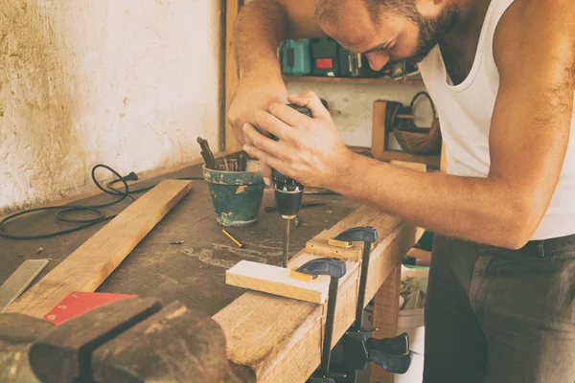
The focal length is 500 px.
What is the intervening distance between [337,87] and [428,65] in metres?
2.01

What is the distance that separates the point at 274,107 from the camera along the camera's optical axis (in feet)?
3.15

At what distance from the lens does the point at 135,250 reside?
122 centimetres

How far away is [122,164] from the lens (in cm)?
196

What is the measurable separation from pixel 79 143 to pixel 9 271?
2.41ft

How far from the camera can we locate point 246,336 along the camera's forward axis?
0.72 meters

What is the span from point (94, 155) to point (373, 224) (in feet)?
3.55

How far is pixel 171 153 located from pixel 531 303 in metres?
1.62

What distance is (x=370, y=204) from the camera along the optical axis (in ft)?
3.10

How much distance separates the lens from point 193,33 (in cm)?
236

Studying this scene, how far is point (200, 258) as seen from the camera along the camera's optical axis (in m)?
1.19

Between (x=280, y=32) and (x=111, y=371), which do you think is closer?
(x=111, y=371)

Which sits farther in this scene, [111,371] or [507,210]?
[507,210]

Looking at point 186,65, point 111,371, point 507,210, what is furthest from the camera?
point 186,65

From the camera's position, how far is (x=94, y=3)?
1.74m

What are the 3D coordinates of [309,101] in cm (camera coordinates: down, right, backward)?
(-17, 4, -96)

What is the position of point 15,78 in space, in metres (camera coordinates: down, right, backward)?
(-0.33, -0.80, -1.47)

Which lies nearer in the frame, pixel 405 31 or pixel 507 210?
pixel 507 210

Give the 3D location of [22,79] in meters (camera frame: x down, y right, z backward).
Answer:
(-0.33, -0.79, -1.49)

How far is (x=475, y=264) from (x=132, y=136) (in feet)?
4.54

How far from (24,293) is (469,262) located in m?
1.04

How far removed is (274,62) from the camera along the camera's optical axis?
4.18ft

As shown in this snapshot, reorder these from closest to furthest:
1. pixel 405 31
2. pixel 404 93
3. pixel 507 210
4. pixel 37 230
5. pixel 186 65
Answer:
pixel 507 210
pixel 405 31
pixel 37 230
pixel 186 65
pixel 404 93
